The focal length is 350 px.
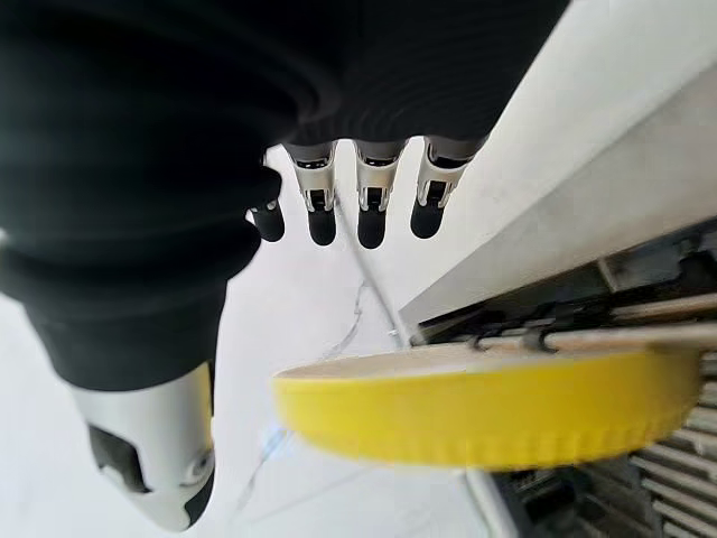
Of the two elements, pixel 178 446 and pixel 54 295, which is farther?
pixel 178 446

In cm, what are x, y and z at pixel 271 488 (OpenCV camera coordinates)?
(-10.0, 29.0, 51.4)

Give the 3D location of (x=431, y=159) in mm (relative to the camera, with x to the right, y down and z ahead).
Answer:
(32, -45, 125)

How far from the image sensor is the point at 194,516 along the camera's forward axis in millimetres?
89

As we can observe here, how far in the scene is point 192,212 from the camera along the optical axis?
51 millimetres

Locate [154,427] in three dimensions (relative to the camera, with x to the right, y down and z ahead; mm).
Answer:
(-33, 25, 63)

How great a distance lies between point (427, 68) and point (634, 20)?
8.0 cm

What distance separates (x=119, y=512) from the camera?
0.48 meters

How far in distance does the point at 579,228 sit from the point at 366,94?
0.359ft

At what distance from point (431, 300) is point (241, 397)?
33.3 centimetres

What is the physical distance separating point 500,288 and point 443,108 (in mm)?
156

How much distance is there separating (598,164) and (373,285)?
42.2cm

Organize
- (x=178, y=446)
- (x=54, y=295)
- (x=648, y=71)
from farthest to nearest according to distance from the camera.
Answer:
(x=648, y=71) > (x=178, y=446) > (x=54, y=295)

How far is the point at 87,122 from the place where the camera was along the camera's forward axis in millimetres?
41

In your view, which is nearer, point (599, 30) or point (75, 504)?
point (599, 30)

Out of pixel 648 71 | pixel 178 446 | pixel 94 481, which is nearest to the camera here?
pixel 178 446

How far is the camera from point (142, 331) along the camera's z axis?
2.10 inches

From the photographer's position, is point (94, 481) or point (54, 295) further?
point (94, 481)

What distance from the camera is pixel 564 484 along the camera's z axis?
35.0cm

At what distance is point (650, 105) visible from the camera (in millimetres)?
97

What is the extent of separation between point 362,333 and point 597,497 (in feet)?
1.04

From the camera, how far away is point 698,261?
0.423ft

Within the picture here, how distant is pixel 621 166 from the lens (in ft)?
0.37
